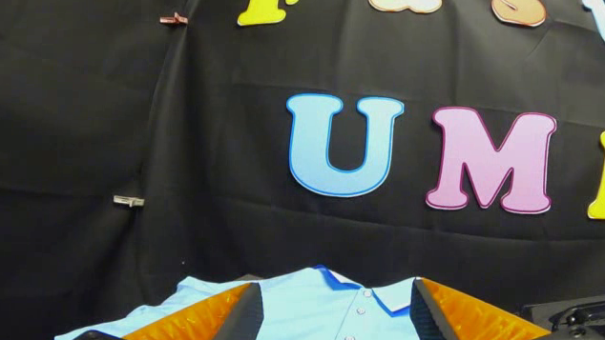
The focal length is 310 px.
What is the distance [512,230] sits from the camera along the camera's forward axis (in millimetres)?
653

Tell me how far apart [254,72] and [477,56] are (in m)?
0.655

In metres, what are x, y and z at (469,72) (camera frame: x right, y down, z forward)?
(0.446, -0.300, 0.705)

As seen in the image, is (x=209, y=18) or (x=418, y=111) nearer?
(x=418, y=111)

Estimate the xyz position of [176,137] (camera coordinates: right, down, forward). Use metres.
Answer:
(-0.415, -0.113, 0.937)

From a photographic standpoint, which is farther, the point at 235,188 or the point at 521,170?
the point at 235,188

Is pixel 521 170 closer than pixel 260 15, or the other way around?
pixel 521 170

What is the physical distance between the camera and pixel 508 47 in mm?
661

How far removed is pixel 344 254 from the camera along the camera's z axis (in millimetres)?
798

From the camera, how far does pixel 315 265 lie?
82.2 centimetres

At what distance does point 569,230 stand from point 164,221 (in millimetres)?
1222

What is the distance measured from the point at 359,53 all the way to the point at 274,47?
0.260 m

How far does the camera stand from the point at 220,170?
90.6 centimetres

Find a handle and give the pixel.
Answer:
[604, 314]

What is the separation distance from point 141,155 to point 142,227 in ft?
0.887

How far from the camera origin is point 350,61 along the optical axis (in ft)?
2.633

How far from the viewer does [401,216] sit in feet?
2.482

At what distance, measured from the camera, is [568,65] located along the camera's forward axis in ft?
1.942
